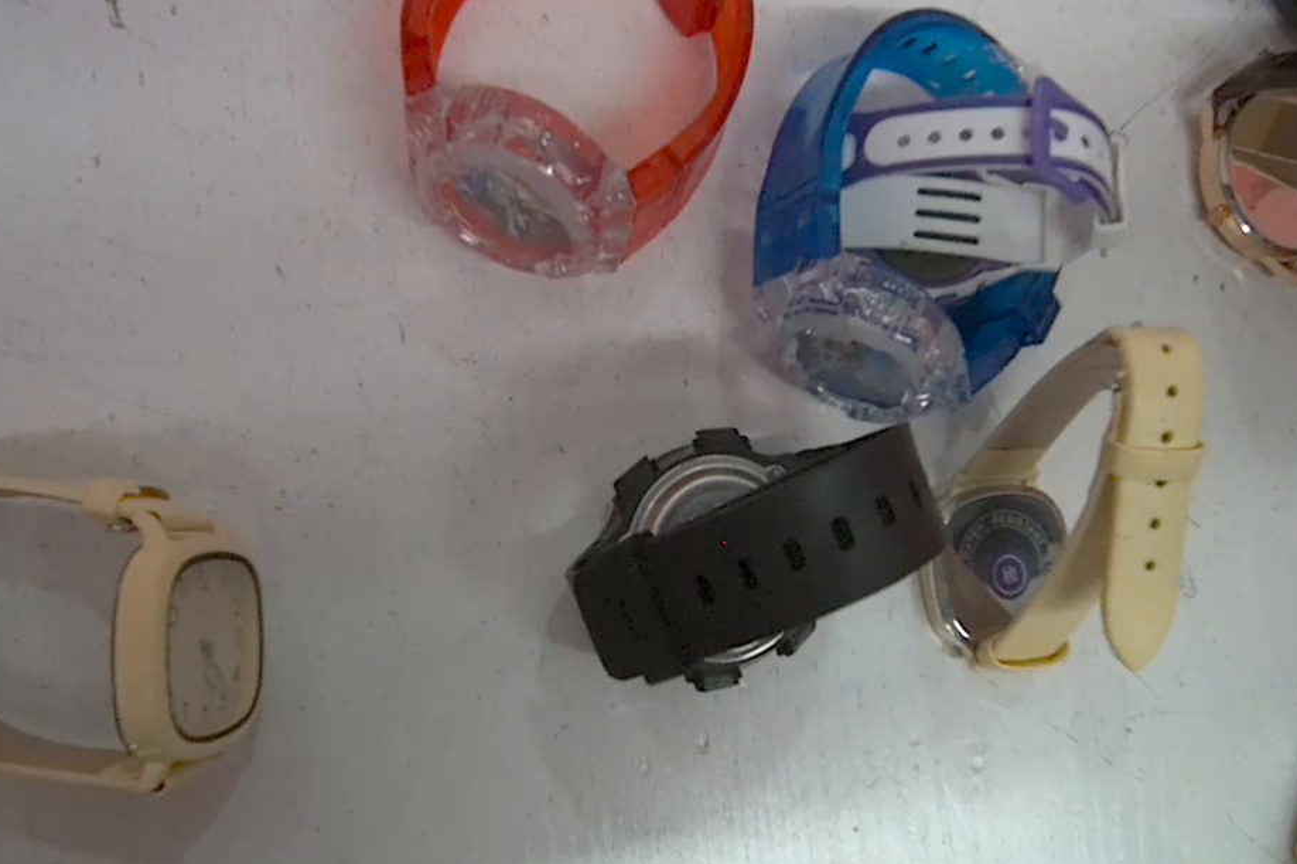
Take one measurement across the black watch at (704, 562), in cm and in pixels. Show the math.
Real size ≈ 5.9 cm
Edge pixels: (583, 623), (918, 456)
Apparent size = √((918 - 583)² + (623 - 456)²) = 374 px
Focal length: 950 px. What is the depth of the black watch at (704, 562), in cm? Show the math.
Distance from the camera = focal length × real size / apparent size = 950 × 5.9 / 374 = 15.0 cm
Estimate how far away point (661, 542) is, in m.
0.147
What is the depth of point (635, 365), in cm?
19.6
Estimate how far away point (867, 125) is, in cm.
17.9
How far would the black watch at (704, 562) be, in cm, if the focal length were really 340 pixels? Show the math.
Distance from the camera = focal length × real size / apparent size = 340 × 5.9 / 374 = 5.4 cm
